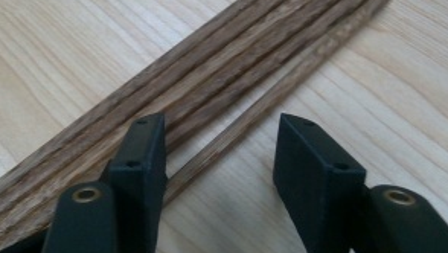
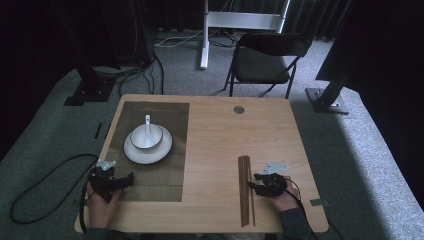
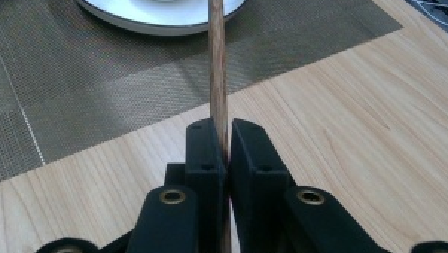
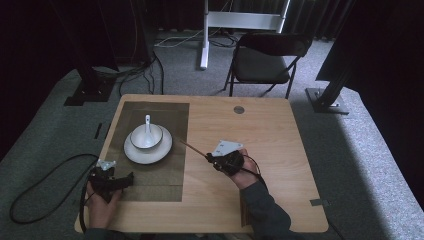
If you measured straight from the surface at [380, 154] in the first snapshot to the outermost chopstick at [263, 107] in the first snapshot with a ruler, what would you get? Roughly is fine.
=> 4cm
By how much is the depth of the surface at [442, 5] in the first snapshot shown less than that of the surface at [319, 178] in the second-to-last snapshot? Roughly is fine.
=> 9cm
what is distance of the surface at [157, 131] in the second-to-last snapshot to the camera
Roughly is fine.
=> 23cm
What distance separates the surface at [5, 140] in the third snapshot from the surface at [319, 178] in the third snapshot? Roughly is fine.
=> 22cm
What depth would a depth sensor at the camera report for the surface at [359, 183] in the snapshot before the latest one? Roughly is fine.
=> 25cm
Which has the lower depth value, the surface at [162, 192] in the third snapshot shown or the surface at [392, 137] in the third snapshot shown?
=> the surface at [162, 192] in the third snapshot shown
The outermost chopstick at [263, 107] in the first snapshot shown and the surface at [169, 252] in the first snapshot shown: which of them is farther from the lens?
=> the outermost chopstick at [263, 107] in the first snapshot shown
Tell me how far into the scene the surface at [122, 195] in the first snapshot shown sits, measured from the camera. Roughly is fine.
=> 7cm
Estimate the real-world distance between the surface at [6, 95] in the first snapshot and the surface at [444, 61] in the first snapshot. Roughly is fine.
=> 17cm
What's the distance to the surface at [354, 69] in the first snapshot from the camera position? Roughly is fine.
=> 14cm
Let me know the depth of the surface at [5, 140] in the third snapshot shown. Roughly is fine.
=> 20cm
